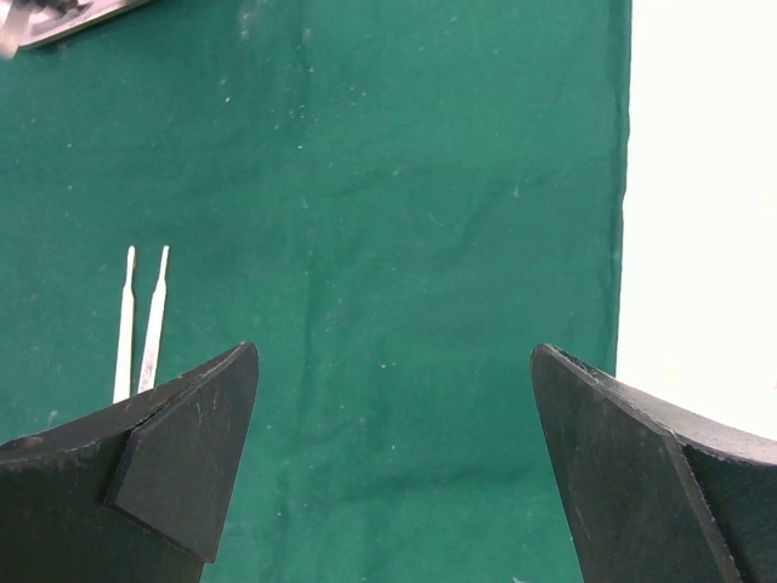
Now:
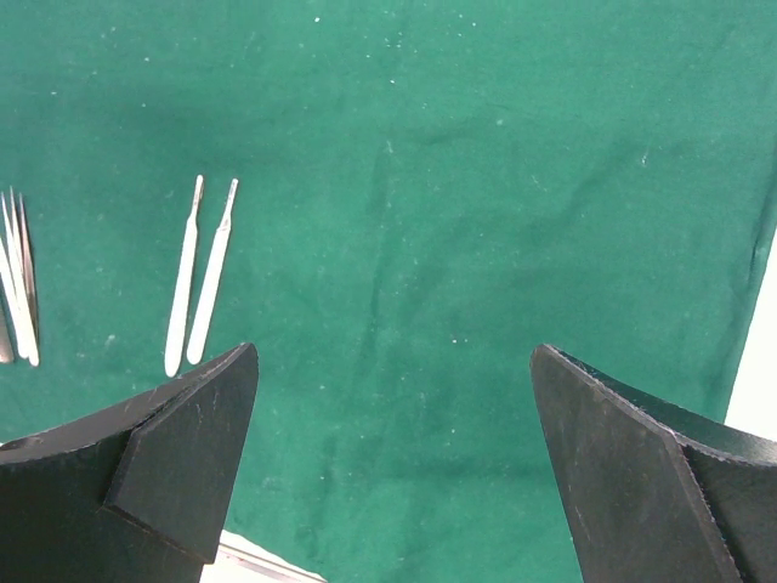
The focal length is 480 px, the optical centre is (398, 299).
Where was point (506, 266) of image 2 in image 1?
[419, 294]
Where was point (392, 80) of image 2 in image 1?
[300, 146]
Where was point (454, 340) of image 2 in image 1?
[383, 365]
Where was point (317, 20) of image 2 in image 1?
[227, 100]
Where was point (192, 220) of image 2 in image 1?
[128, 288]
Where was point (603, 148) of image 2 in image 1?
[483, 186]
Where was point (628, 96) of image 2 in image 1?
[495, 142]
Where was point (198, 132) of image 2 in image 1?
[126, 207]
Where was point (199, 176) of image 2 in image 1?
[131, 247]
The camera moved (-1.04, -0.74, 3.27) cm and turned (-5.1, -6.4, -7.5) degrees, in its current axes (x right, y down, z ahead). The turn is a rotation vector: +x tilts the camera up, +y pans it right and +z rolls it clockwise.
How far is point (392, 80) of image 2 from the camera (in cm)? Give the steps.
Match in image 1: (300, 146)
Lens distortion: small
Without the rotation = (300, 146) rotated by (5.1, 6.4, 7.5) degrees = (376, 92)
Shift in x = 376 - 392 = -16 px
Pixels from centre = 376 - 398 = -22 px
Depth = (focal length * move right - pixels from centre * move ahead) / shift = (480 * (-1.04) - (-22) * 3.27) / (-16) = (-499.2 - (-71.94)) / (-16) = -427.26 / (-16) = 26.7 cm
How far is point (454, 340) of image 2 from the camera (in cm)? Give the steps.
Match in image 1: (383, 365)
Lens distortion: small
Without the rotation = (383, 365) rotated by (5.1, 6.4, 7.5) degrees = (431, 323)
Shift in x = 431 - 454 = -23 px
Pixels from centre = 431 - 398 = 33 px
Depth = (focal length * move right - pixels from centre * move ahead) / shift = (480 * (-1.04) - 33 * 3.27) / (-23) = (-499.2 - 107.91) / (-23) = -607.11 / (-23) = 26.4 cm
